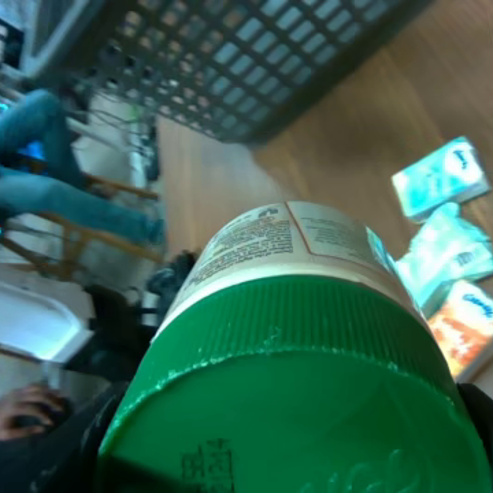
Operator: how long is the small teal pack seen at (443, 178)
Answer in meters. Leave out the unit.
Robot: 0.075
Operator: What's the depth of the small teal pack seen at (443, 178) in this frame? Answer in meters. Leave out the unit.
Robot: 0.392
